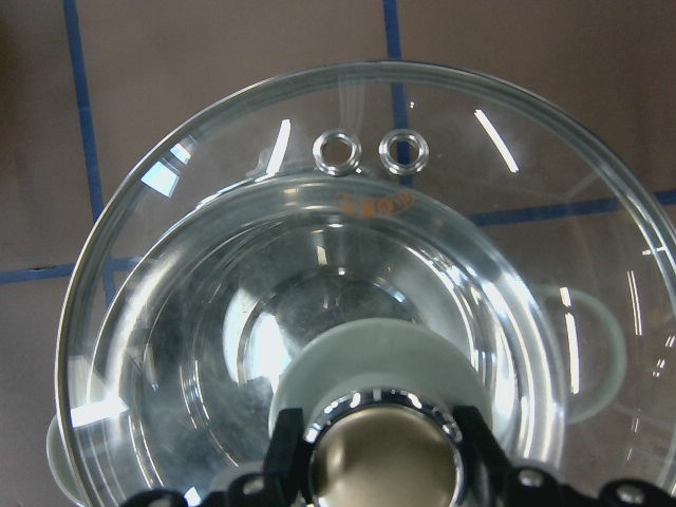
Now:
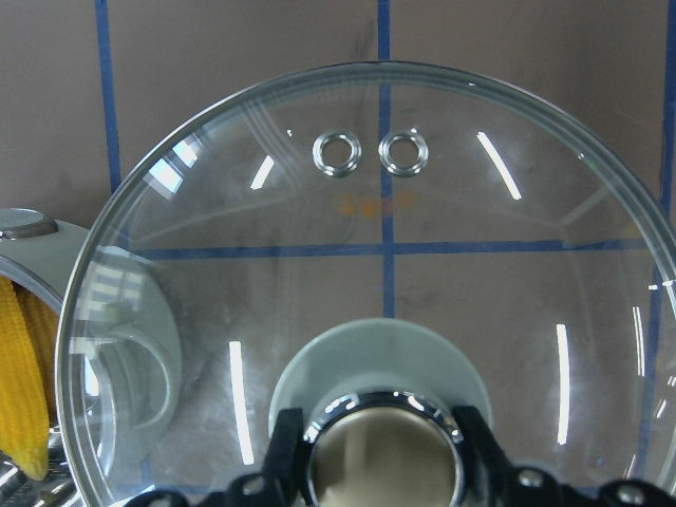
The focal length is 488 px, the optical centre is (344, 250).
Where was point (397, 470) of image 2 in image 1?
moved
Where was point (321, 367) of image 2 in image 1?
moved
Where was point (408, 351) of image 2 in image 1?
moved
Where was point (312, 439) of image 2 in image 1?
moved
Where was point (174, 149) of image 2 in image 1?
moved
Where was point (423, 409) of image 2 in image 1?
moved
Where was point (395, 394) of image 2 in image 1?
moved
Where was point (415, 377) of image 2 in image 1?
moved
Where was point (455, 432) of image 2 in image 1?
moved
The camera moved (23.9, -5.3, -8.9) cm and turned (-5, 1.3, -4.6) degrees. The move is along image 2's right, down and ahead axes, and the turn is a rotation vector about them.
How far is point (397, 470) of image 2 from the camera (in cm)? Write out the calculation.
In image 1: it moved, so can't triangulate
Depth ≈ 12.5 cm
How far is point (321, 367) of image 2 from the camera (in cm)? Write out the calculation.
In image 1: it moved, so can't triangulate
Depth ≈ 15.3 cm
